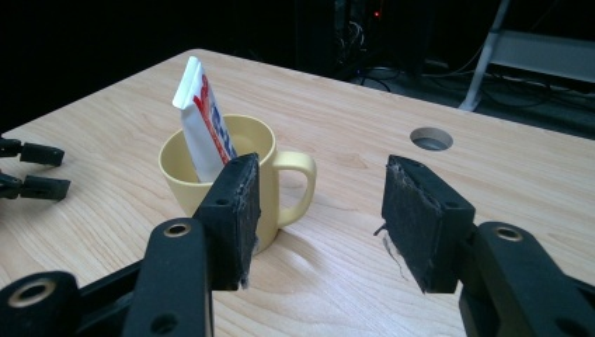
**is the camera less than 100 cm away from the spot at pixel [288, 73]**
Yes.

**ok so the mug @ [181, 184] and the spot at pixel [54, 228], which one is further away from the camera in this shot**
The spot at pixel [54, 228], I'd say.

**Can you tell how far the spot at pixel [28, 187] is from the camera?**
31.2 cm or so.

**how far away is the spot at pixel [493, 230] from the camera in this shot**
I'd say 6.8 cm.

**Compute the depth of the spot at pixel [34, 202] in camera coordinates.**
34.5 cm or so.

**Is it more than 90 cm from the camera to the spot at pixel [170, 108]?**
No.

